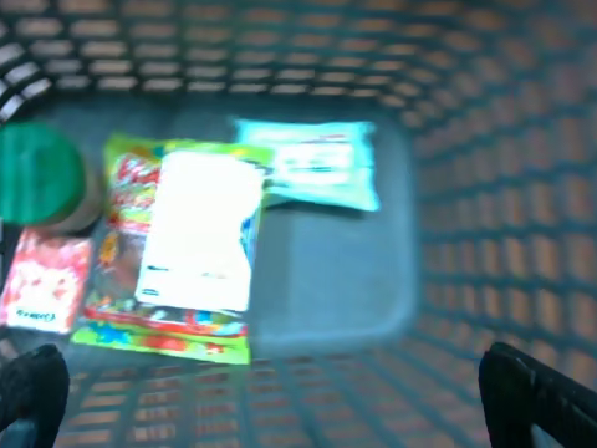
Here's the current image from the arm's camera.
(1) Is the statement 'the green-lidded jar is to the right of the gripper, as the camera sees it' false or true?
Solution: false
(2) Reading the picture as a north-up map, is the red packet at column 46, row 279 further north than the green-lidded jar?
Solution: no
(3) If a horizontal line swept up the image from its bottom edge, which would it touch first, the red packet at column 46, row 279 or the green-lidded jar?
Solution: the red packet
